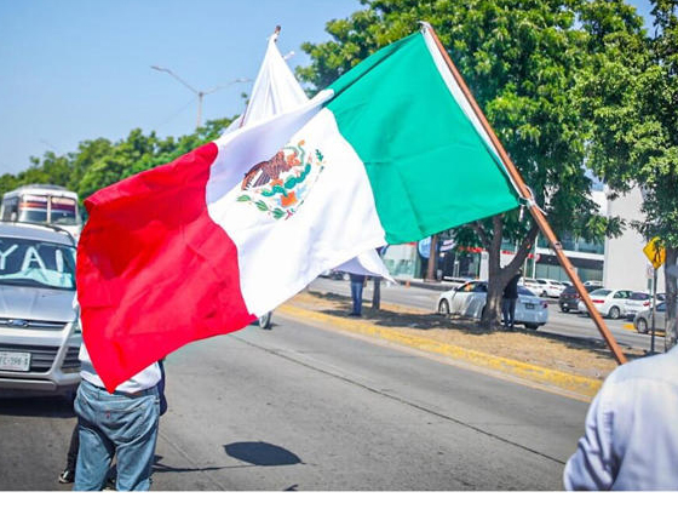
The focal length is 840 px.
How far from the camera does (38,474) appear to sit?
6.16m

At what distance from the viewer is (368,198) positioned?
15.3 ft

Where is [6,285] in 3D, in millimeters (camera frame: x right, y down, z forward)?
(-3430, 318, 8692)

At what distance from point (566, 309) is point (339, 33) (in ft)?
73.3

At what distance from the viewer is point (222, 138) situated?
4.62 meters

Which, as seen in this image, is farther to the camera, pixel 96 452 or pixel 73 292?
pixel 73 292

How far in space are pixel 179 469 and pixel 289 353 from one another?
24.9 ft

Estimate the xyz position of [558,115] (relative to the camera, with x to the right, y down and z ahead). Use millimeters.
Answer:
(4608, -2908, 17650)

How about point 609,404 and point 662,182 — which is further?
point 662,182

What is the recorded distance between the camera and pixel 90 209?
13.5 ft

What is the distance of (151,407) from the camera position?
4.27m

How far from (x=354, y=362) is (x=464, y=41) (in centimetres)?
801

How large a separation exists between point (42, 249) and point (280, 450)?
13.5ft

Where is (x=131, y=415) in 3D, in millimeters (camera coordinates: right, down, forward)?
(-1033, 798, 4189)

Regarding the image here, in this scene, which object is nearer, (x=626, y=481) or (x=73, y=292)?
(x=626, y=481)

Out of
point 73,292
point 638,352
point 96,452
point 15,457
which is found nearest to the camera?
point 96,452

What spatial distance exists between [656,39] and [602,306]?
25.1 m

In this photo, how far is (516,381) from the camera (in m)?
12.8

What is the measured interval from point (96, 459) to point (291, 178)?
5.84 ft

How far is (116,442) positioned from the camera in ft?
13.7

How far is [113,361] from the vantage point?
3.98 m

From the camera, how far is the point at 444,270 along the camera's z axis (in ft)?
175

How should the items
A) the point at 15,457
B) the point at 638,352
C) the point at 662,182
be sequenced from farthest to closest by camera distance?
the point at 638,352
the point at 662,182
the point at 15,457
